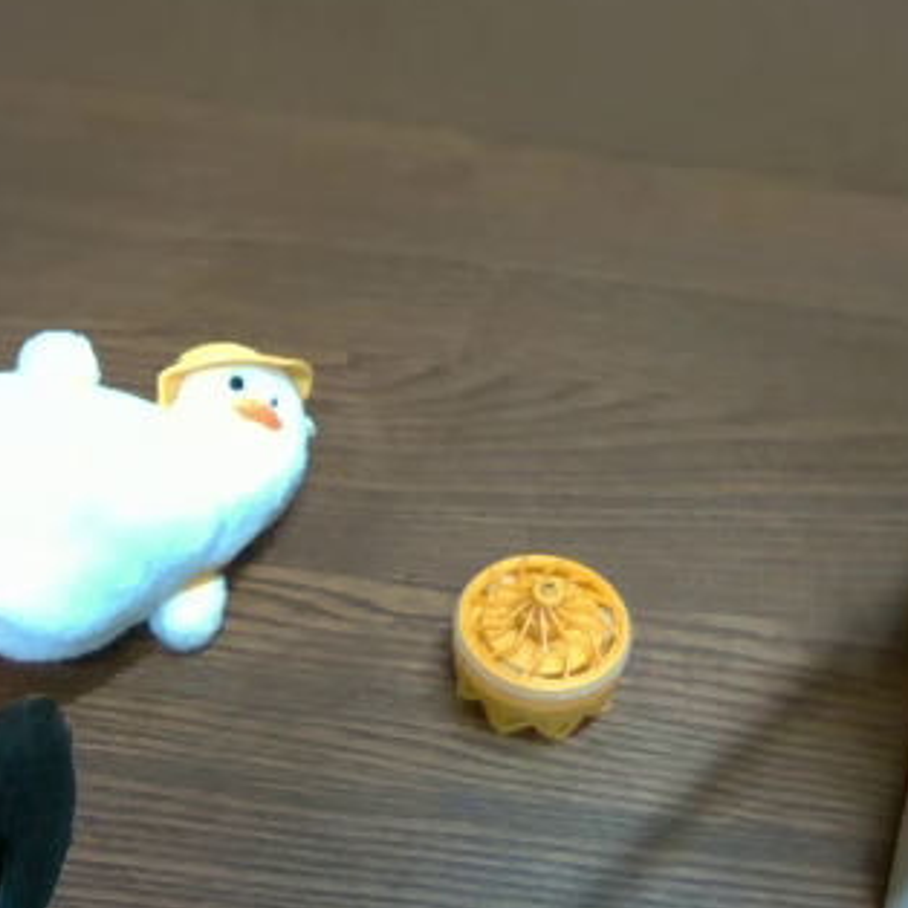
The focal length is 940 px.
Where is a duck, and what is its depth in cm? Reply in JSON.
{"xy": [59, 501], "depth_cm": 23.6}
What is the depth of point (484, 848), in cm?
24.2
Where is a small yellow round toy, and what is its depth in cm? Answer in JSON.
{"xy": [542, 614], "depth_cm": 27.5}
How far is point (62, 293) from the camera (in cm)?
41.2
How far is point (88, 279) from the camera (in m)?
0.42
